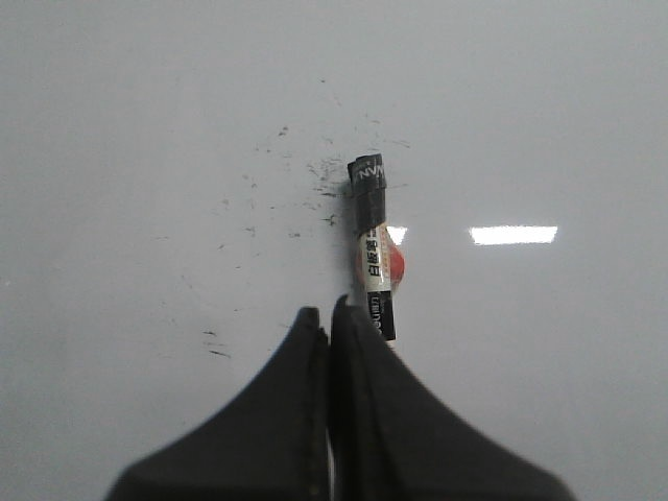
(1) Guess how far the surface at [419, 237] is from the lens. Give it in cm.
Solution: 32.2 centimeters
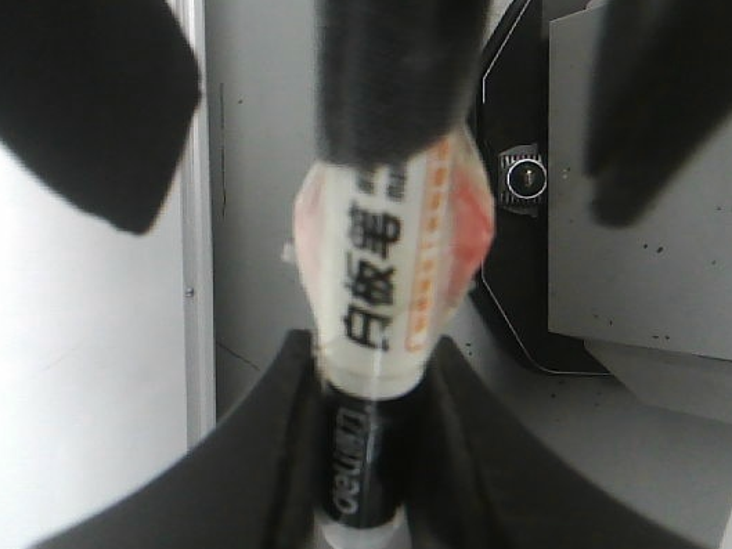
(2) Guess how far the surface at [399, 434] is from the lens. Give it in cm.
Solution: 10.6 centimeters
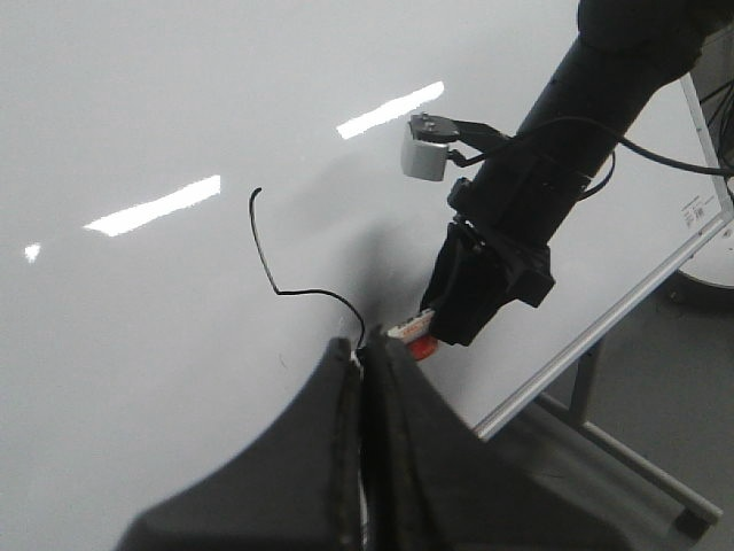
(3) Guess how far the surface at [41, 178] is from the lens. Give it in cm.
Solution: 33.6 centimeters
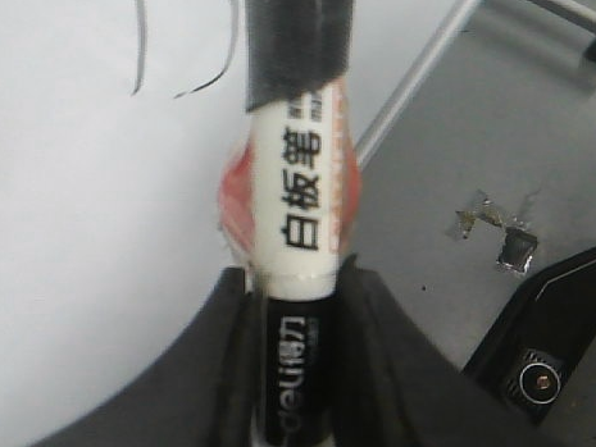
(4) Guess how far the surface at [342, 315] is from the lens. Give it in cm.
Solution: 11.2 centimeters
